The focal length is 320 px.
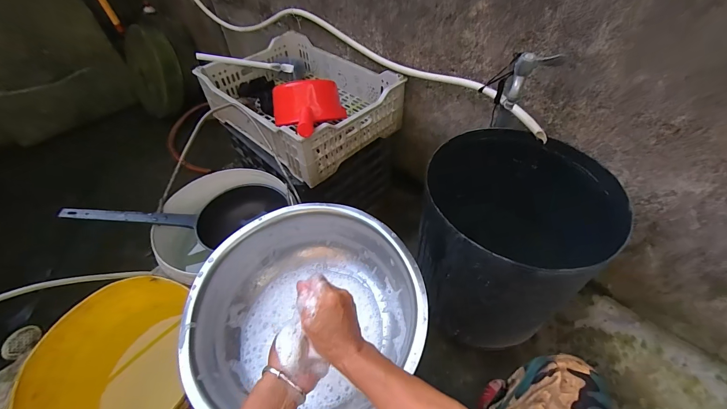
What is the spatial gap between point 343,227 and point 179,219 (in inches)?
15.25

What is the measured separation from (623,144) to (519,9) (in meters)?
0.349

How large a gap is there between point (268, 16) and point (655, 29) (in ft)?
3.781

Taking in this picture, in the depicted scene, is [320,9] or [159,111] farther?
[159,111]

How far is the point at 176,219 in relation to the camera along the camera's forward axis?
2.349 ft

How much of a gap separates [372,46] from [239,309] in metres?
0.808

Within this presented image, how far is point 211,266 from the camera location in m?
0.529

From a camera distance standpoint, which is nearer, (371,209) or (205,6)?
(371,209)

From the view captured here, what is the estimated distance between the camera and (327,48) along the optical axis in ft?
3.617

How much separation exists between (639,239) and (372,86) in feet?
2.691

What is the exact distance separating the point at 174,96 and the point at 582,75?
1.890 meters

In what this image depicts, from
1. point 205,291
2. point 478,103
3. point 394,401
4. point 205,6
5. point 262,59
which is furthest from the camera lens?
point 205,6

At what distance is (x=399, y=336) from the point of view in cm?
51.4

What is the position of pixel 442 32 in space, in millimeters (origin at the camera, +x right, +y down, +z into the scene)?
(193, -419, 786)

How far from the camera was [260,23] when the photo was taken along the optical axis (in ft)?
4.127

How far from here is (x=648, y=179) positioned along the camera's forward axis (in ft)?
2.204

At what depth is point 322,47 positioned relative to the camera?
111.4 cm

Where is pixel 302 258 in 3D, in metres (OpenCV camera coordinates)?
(-0.120, 0.107, 0.636)

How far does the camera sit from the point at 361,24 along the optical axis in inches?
37.25

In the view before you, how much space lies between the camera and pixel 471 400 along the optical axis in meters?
0.750

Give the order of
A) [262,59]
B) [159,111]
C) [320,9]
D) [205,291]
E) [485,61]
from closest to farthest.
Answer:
[205,291] → [485,61] → [320,9] → [262,59] → [159,111]

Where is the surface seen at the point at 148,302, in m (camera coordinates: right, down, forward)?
(-0.481, 0.218, 0.720)

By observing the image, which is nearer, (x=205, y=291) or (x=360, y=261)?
(x=205, y=291)
